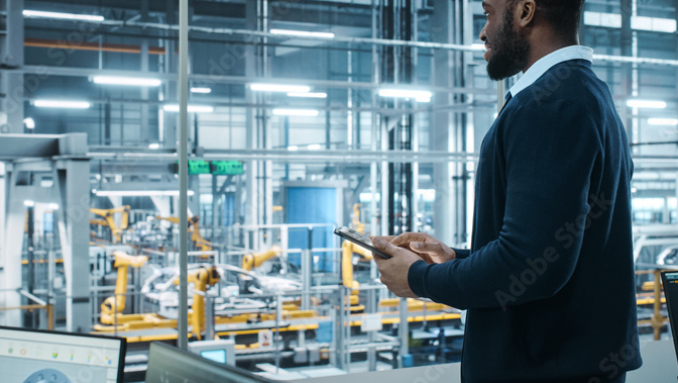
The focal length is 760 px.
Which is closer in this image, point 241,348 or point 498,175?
point 498,175

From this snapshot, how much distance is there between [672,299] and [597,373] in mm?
957

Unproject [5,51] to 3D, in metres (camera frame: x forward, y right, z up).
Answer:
(8.01, -3.59, 1.51)

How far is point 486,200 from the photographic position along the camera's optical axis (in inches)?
55.3

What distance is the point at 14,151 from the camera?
5.89 m

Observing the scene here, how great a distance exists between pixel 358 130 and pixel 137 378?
11114 mm

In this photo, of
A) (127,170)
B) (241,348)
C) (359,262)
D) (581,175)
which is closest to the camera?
(581,175)

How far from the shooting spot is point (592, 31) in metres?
16.8

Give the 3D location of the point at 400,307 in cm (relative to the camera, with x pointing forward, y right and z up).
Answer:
(823, 66, -126)

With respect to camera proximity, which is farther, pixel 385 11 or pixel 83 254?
pixel 385 11

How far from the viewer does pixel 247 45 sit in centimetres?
1384

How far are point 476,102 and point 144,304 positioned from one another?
5035 millimetres

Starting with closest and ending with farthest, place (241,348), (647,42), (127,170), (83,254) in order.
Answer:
(83,254) → (241,348) → (127,170) → (647,42)

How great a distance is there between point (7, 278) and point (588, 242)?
22.0ft

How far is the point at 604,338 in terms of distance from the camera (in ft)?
4.45

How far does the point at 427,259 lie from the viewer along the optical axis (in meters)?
1.55

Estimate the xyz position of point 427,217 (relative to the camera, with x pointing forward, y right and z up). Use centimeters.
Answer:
(2037, 236, -70)

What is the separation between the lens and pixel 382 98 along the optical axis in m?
14.9

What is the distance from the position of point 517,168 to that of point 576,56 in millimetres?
263

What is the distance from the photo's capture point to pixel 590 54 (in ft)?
4.65

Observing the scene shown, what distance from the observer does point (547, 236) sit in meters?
1.23

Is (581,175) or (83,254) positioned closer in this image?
(581,175)

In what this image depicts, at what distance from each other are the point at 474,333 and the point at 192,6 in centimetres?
1447
